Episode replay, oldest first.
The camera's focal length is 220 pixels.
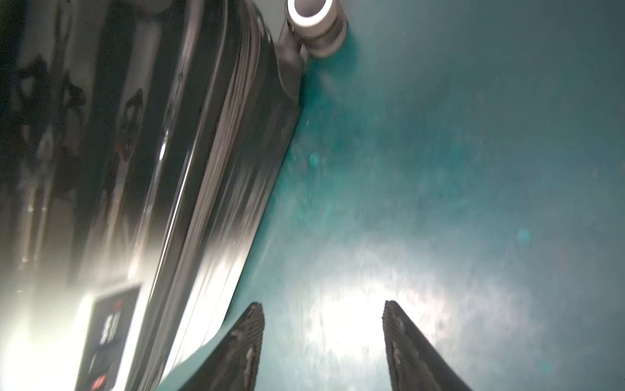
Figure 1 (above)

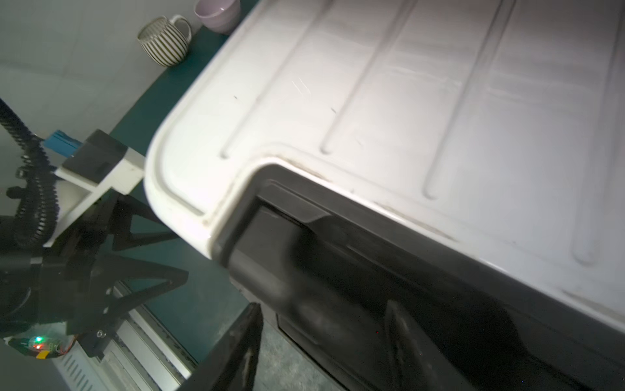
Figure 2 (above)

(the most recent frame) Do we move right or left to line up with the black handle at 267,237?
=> left
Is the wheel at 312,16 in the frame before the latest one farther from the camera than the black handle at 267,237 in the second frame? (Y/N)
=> Y
